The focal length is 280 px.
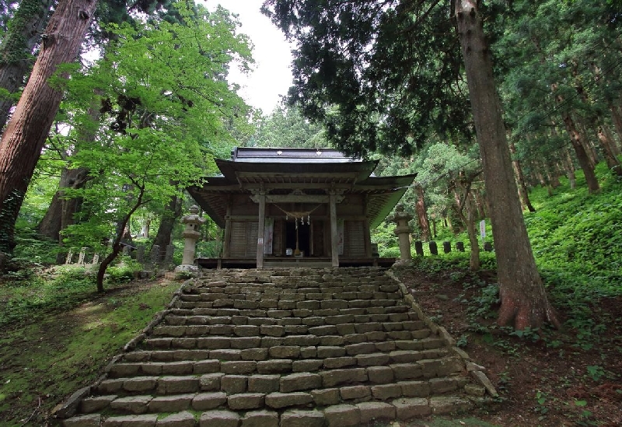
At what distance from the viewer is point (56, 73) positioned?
700 cm

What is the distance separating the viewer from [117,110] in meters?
8.44

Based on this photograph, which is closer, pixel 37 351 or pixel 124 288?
pixel 37 351

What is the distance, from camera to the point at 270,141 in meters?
32.6

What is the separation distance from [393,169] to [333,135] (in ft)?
38.4

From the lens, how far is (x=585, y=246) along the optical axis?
9.03m

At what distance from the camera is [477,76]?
595cm

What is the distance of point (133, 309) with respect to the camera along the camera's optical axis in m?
6.10

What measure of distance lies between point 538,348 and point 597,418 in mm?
1289

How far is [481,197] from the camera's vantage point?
2245 centimetres

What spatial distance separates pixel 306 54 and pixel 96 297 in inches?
332

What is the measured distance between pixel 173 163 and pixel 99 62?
2749mm

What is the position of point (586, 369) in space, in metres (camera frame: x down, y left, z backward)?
(2.21, -3.92, -3.97)

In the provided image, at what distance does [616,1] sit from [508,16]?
2191 millimetres

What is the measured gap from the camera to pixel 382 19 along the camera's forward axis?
770 cm

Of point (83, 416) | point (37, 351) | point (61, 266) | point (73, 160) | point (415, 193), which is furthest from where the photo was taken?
point (415, 193)

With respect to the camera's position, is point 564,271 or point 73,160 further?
point 564,271

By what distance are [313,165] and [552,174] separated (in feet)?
66.4

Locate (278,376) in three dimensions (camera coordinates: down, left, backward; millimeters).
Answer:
(2503, 497, -4301)

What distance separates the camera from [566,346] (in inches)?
174

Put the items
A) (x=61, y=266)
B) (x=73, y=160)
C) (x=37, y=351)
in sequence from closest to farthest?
(x=37, y=351), (x=73, y=160), (x=61, y=266)

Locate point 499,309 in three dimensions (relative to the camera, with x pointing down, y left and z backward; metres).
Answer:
(1.84, -3.63, -5.38)

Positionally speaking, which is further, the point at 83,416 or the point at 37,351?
the point at 37,351
